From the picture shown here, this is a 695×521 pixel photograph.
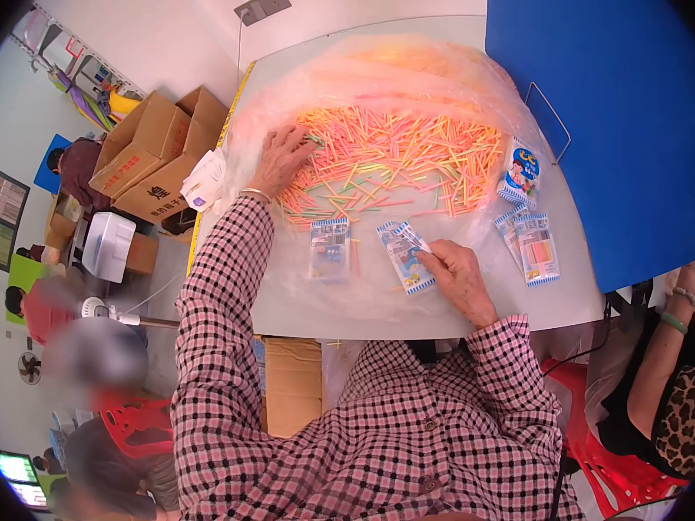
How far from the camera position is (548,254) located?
0.31m

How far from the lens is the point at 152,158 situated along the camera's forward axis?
0.62 metres

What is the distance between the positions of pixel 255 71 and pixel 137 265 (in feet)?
4.67

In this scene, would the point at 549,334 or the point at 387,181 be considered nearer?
the point at 387,181

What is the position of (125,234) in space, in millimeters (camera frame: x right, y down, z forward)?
(-1363, -155, 1212)

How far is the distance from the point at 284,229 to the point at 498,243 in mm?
353

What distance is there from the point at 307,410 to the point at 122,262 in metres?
1.51

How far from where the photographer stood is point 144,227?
4.812ft

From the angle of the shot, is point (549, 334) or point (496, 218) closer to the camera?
point (496, 218)

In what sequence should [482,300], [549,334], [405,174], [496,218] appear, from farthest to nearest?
[549,334] → [405,174] → [496,218] → [482,300]

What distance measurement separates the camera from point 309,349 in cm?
54.4

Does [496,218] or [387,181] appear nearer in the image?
[496,218]

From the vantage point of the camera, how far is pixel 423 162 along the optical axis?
41.0 centimetres

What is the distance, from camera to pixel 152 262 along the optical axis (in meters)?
1.49

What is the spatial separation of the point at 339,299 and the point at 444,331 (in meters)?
0.15

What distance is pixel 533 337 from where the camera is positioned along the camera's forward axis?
2.564ft

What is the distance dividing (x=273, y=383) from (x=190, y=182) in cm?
47.2

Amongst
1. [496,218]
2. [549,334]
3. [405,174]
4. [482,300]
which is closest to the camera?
[482,300]

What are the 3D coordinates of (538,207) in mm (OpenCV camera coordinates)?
(295, -82, 329)

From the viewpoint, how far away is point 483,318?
286 mm

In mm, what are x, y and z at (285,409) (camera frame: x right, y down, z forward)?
(-136, 327, 509)

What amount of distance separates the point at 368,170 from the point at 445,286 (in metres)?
0.25

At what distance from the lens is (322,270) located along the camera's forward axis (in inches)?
16.90
